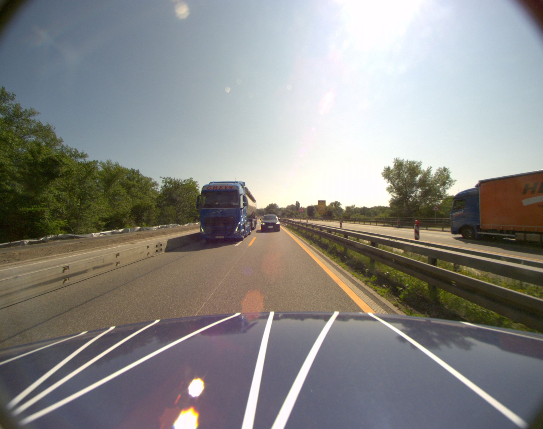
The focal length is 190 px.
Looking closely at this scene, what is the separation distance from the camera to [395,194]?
109ft

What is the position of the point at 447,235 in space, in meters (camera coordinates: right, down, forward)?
(15.41, 1.69, 16.78)

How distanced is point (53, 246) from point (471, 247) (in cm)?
2444

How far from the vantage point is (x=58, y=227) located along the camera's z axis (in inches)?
528

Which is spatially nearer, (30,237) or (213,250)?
(213,250)

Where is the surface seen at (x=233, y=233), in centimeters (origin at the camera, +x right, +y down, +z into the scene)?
(-224, 96, 1083)

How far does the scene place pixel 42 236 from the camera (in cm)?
1297

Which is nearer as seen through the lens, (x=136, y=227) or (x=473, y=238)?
(x=473, y=238)

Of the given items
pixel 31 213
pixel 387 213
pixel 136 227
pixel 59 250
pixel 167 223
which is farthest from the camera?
pixel 387 213

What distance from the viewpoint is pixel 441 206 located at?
30215 millimetres

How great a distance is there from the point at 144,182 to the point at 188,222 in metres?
47.9

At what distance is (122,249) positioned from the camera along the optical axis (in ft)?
35.4

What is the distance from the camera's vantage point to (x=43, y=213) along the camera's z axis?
12551 millimetres

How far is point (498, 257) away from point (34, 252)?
21.4m

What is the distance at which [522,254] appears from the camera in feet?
30.6

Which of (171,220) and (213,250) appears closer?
(213,250)

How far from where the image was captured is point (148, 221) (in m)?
26.3

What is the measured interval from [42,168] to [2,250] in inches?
225

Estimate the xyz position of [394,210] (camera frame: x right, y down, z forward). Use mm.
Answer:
(23028, -1180, 35991)

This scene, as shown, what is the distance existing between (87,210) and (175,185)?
60.3 feet

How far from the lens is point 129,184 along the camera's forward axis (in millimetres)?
68829

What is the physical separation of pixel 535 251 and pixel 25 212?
1136 inches

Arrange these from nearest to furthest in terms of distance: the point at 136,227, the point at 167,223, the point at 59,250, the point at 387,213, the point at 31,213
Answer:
the point at 59,250 < the point at 31,213 < the point at 136,227 < the point at 167,223 < the point at 387,213
